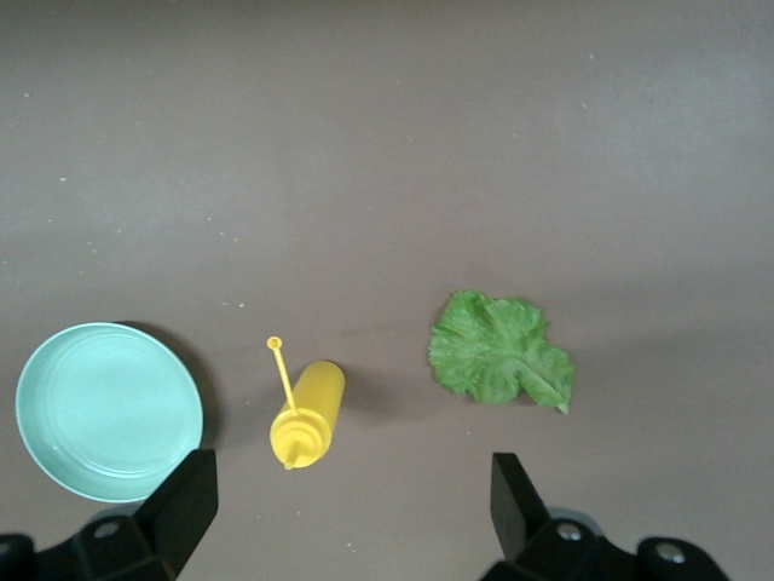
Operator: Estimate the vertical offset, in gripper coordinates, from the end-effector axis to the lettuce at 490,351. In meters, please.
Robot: 0.04 m down
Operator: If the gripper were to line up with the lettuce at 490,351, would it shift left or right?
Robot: Right
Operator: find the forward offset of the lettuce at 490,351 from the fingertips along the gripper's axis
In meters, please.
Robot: ~0.31 m
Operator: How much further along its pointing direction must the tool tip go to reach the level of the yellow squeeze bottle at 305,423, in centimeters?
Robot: ~18 cm
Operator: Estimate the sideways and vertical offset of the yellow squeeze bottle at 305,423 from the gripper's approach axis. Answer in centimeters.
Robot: 5 cm left and 6 cm down
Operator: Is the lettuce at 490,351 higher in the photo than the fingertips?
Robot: Yes
